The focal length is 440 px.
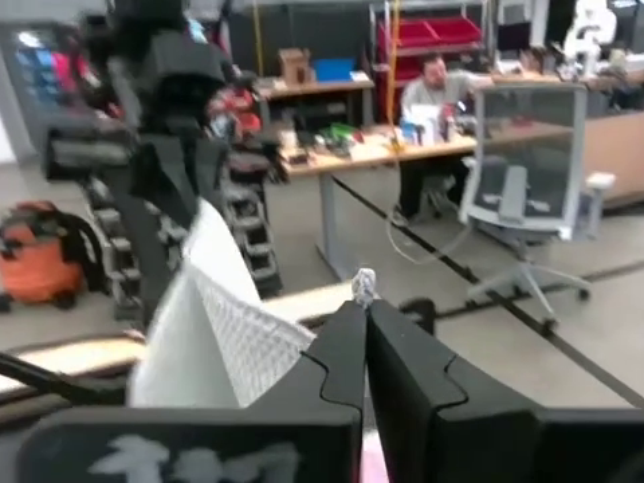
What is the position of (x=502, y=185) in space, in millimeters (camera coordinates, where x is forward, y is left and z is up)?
(2008, -833, 258)

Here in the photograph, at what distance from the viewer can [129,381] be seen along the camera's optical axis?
656 mm

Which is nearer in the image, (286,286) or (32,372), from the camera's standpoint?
(32,372)

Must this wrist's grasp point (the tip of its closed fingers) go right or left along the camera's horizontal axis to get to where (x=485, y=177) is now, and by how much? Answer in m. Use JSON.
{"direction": "right", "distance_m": 0.764}

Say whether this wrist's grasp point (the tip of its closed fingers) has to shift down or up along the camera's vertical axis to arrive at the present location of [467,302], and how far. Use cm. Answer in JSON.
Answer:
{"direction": "down", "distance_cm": 29.9}

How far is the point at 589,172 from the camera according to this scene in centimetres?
312.7

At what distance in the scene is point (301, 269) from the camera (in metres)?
2.669

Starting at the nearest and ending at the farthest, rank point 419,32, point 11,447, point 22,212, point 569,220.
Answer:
point 11,447 → point 569,220 → point 22,212 → point 419,32

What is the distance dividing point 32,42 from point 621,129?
5.286 meters

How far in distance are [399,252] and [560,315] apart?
39.54 inches

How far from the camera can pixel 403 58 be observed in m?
4.082

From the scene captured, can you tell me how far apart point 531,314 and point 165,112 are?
86.35 inches

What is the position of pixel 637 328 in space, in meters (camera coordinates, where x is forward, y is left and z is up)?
(1.997, -1.462, -0.400)

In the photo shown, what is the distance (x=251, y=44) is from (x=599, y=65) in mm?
3012

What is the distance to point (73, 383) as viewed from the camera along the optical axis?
2.053 ft

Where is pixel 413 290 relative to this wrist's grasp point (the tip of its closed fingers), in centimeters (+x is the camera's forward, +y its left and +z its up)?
(227.7, -49.3, -24.9)

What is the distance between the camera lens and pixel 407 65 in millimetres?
4113

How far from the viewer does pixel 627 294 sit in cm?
224.7

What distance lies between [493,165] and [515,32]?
2.312m

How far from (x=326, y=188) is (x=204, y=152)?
2.203m

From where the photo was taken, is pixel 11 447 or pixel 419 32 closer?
pixel 11 447

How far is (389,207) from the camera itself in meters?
3.584

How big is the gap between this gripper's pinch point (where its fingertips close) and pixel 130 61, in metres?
0.342

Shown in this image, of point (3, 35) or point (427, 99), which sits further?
point (3, 35)

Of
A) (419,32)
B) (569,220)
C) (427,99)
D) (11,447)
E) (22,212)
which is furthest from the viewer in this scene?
(419,32)

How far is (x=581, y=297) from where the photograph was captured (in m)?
2.259

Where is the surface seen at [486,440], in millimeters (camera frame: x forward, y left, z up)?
(45, -17, -21)
